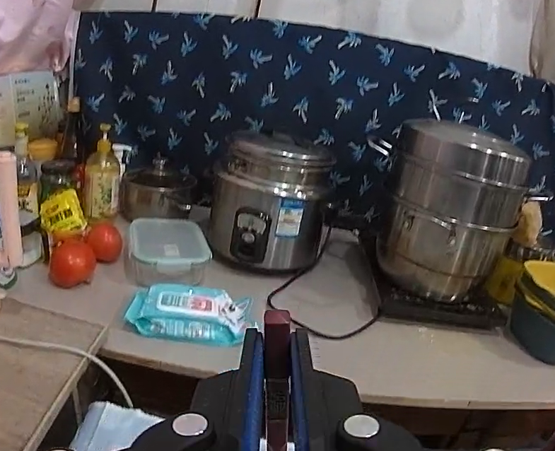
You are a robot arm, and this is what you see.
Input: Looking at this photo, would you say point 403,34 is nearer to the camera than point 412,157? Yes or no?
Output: no
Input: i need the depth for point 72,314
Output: 63.1 centimeters or so.
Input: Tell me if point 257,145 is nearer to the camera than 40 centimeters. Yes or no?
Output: no
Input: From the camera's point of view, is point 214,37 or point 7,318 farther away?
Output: I'd go with point 214,37.
